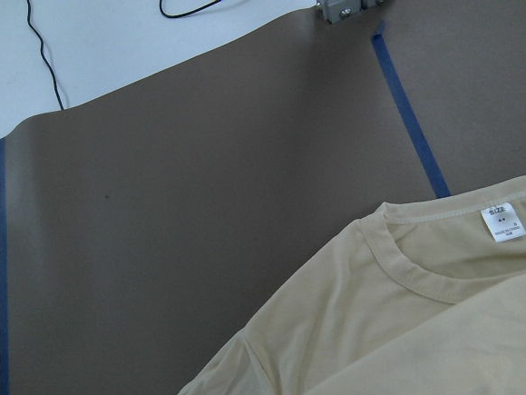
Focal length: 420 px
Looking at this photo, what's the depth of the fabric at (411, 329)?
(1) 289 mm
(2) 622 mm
(1) 289 mm
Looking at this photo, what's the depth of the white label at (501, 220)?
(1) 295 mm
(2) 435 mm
(1) 295 mm
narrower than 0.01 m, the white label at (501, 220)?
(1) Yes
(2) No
(2) No
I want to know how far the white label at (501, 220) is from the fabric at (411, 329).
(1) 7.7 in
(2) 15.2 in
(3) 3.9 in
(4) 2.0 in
(3) 3.9 in
